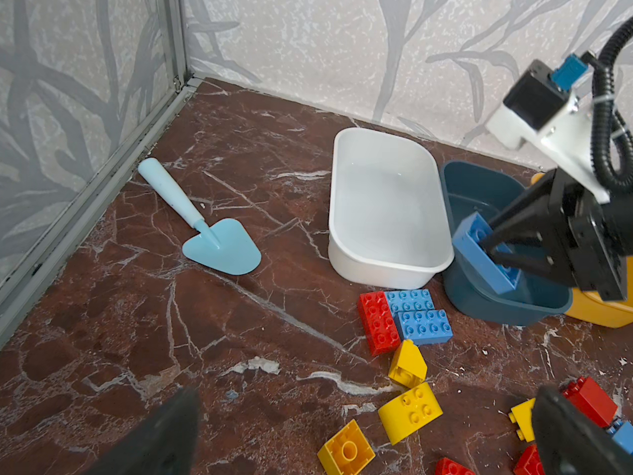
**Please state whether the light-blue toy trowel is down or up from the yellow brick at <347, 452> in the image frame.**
Up.

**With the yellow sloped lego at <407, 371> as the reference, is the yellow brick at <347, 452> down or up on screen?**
Down.

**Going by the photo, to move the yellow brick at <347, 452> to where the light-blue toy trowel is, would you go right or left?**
Left.

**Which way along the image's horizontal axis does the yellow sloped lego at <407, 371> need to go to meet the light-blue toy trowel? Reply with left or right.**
Left.

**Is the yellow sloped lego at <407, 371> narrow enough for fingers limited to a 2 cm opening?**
No.

